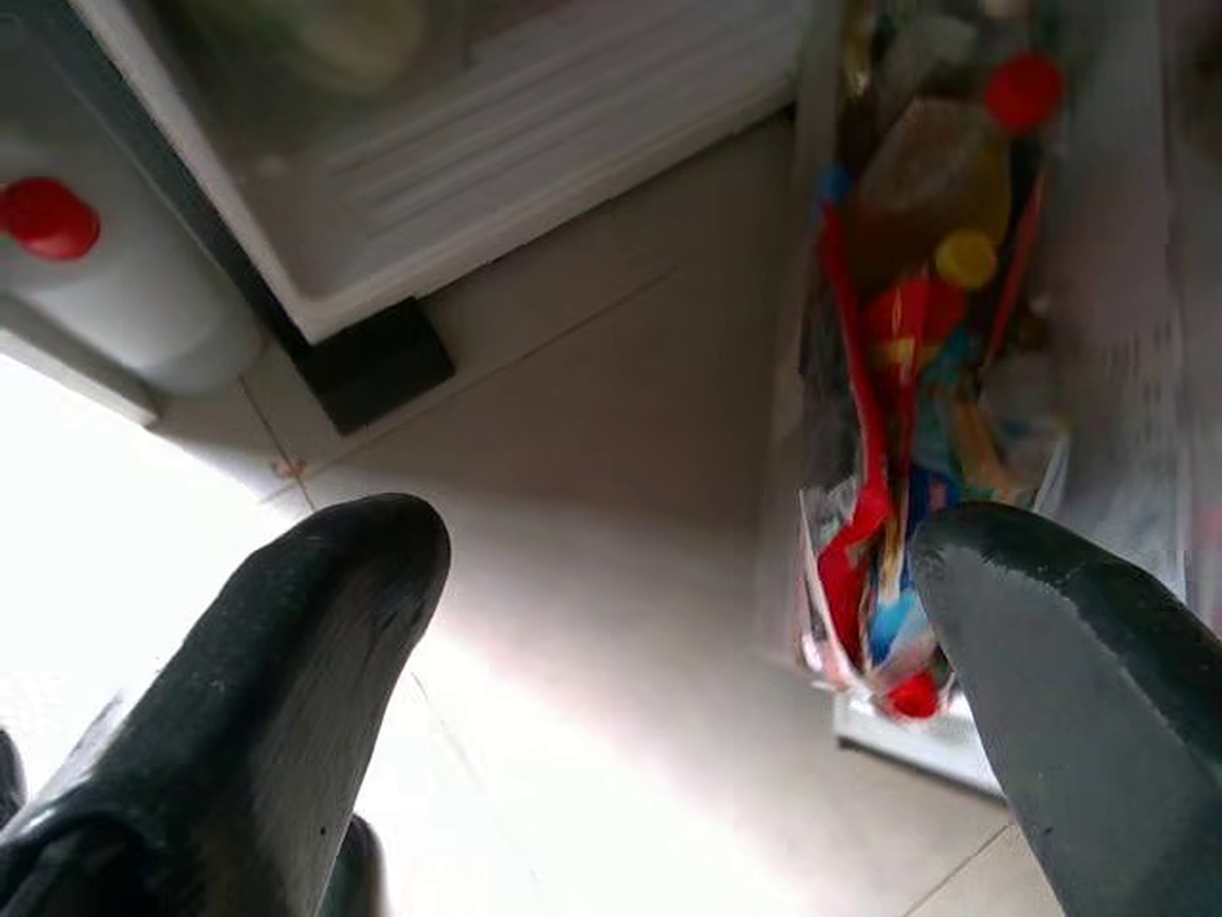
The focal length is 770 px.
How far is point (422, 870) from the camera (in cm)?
58.8
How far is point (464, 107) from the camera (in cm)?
59.9
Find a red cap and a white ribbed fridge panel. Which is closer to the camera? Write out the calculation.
Red cap: pixel (52, 214), depth ≈ 40.2 cm
White ribbed fridge panel: pixel (518, 134), depth ≈ 60.5 cm
Compare the depths: 40.2 < 60.5
Closer: red cap
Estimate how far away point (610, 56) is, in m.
0.629
